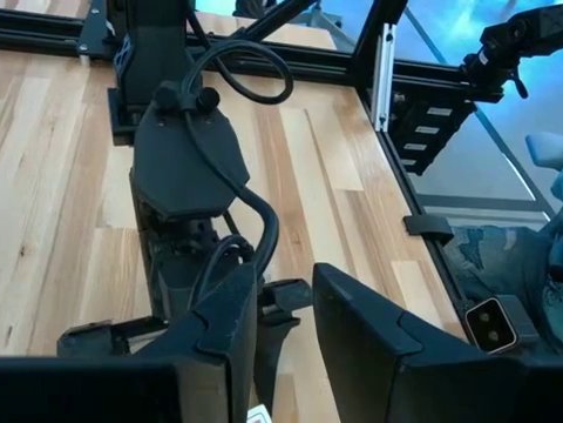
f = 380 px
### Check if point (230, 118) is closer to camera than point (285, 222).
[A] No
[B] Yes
A

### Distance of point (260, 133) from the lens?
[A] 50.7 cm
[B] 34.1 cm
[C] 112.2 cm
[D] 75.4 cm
A

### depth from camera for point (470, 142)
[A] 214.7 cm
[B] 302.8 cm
A

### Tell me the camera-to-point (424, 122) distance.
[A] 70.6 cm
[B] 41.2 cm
A

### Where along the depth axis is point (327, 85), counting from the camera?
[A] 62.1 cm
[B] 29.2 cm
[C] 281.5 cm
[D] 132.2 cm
A

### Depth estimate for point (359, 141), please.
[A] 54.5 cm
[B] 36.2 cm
A

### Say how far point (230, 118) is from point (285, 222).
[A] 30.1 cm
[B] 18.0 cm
B

